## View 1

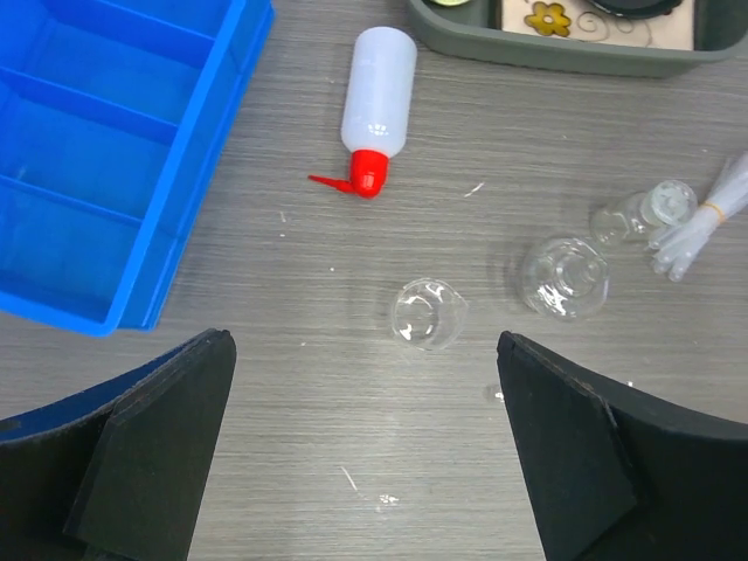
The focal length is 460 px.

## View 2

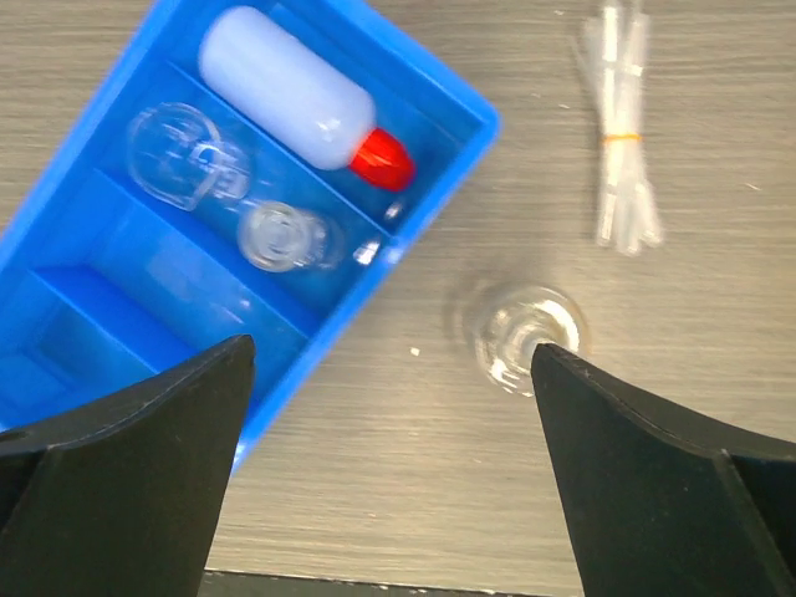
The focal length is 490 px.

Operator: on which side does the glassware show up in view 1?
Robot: Right.
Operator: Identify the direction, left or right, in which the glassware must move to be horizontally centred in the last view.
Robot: Right.
